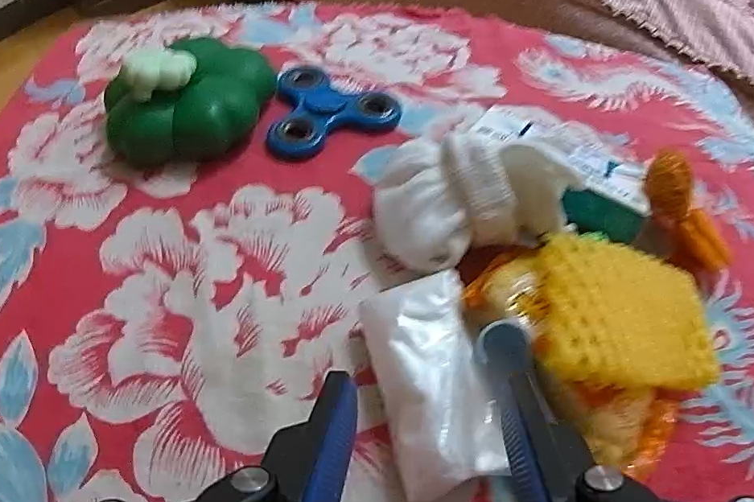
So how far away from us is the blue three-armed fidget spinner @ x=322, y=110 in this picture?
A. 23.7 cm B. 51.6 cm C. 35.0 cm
A
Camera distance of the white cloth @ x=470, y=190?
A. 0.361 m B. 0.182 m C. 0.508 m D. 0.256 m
B
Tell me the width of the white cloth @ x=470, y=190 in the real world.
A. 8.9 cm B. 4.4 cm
B
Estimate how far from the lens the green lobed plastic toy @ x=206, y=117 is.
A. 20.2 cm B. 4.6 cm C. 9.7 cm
A
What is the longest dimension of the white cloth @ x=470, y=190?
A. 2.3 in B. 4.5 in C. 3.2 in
C
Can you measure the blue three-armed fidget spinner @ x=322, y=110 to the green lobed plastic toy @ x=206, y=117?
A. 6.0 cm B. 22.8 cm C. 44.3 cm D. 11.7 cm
A
